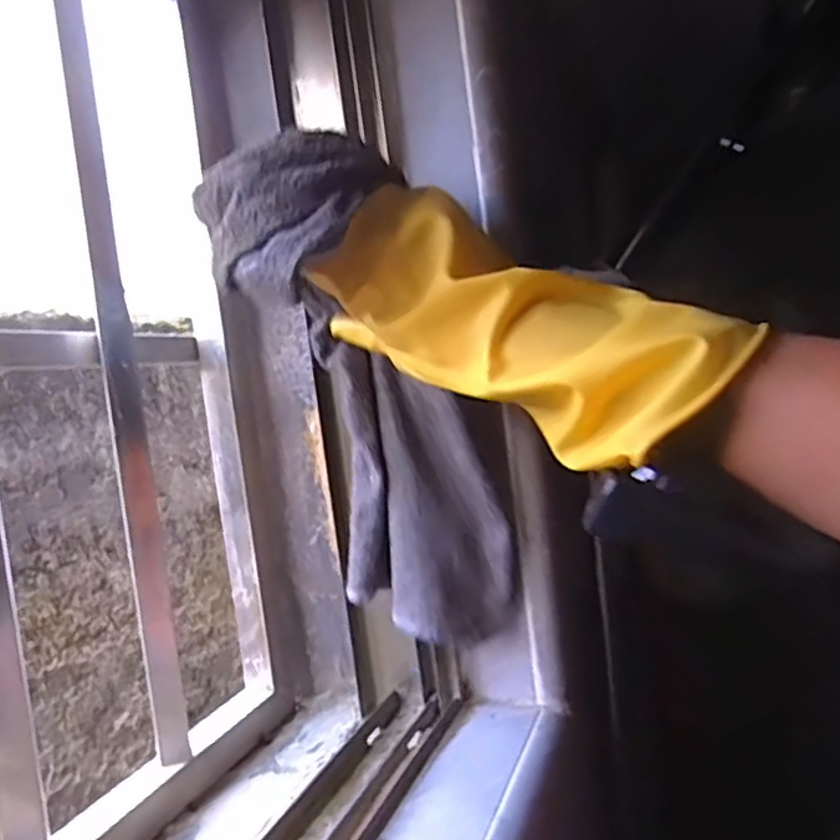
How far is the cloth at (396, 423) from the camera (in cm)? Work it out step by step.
Edges: (271, 136), (477, 643)
Actual span: about 31.5 cm
Apparent span = sqrt((477 - 271)^2 + (643 - 136)^2) = 547 px
Focal length: about 700 px
Depth = focal length * actual span / apparent span = 700 * 31.5 / 547 = 40.3 cm
